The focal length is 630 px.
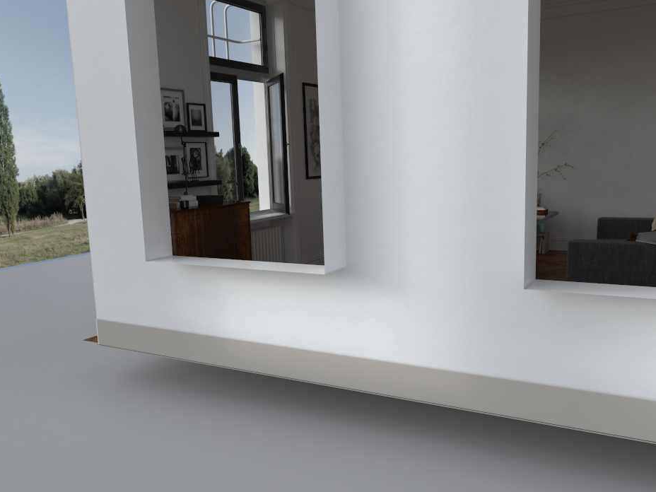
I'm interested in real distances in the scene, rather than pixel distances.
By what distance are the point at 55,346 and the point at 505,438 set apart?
203 inches

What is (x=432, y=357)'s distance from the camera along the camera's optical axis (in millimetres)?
4136

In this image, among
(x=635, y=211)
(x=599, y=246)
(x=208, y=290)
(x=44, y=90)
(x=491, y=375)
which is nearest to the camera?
(x=491, y=375)

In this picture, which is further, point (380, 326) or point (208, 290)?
point (208, 290)

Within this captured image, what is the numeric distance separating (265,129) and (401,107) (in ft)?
15.9

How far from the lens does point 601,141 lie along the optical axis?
973 cm

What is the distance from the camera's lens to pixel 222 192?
750 centimetres

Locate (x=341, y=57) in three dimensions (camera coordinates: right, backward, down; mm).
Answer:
(86, -4169, -1246)

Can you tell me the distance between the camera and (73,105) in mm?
9389

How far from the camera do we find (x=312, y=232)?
9.05 meters

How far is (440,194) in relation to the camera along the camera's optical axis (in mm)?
3955

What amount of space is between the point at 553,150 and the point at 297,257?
4.60 m

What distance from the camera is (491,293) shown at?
12.7 feet

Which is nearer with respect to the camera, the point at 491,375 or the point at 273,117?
the point at 491,375

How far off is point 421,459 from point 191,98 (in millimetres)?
4483

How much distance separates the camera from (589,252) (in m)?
6.71

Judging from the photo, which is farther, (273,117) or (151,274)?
(273,117)

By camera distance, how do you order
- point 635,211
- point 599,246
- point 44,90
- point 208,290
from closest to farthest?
point 208,290 < point 599,246 < point 44,90 < point 635,211

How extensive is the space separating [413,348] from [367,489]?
3.10ft

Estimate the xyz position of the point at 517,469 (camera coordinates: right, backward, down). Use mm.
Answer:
(1225, -4042, 1449)

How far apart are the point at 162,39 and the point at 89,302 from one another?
463 cm

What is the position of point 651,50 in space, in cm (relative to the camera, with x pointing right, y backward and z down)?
(473, -924, -286)

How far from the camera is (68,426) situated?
16.2ft
